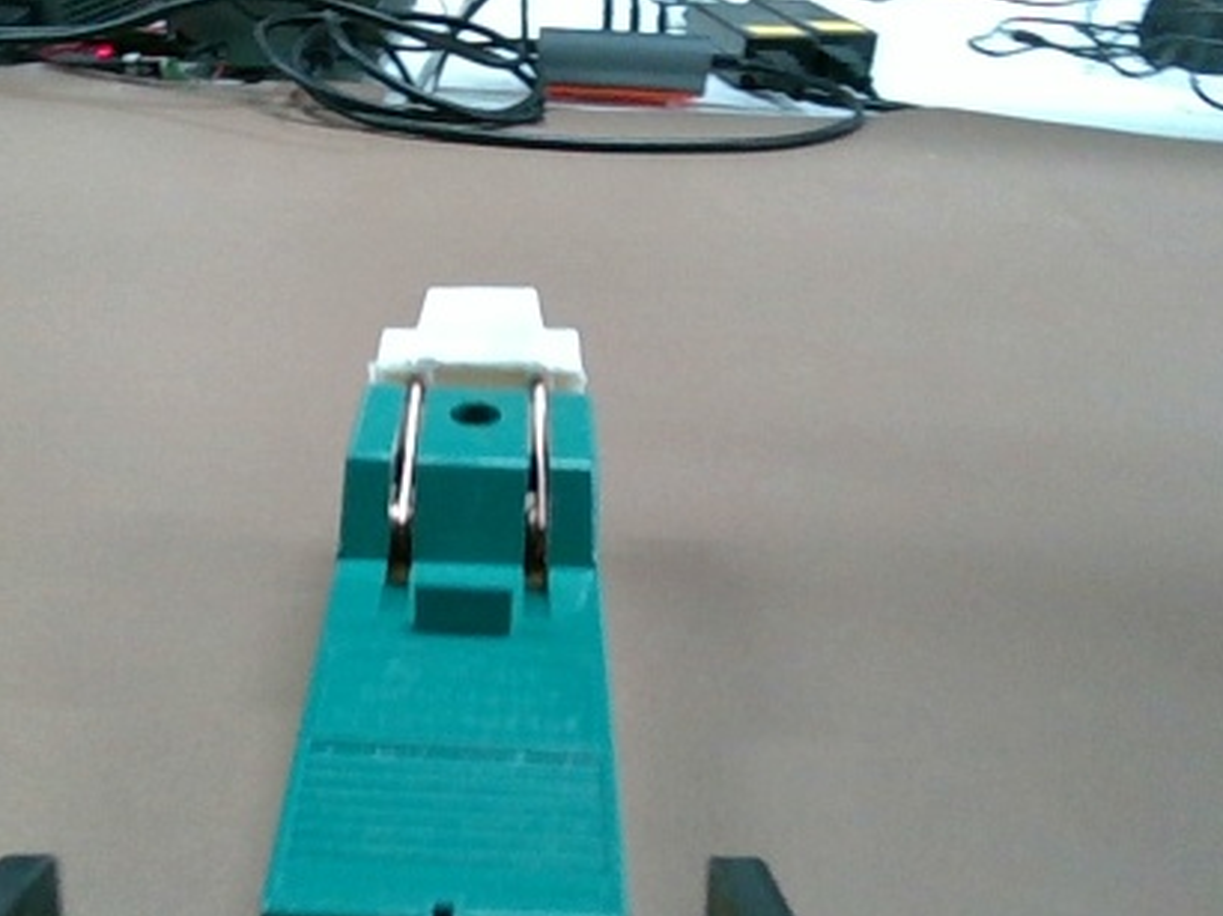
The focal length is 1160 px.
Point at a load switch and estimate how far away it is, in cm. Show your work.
Pixel: (448, 732)
Opposite edges: (308, 681), (610, 681)
Size in the image = 610 - 308 = 302 px
Actual size ~ 4.3 cm
Depth = focal length * actual size / size in the image = 1160 * 4.3 / 302 = 16.5 cm
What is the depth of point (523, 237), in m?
0.417
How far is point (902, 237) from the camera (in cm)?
43.1
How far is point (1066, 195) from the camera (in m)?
0.483
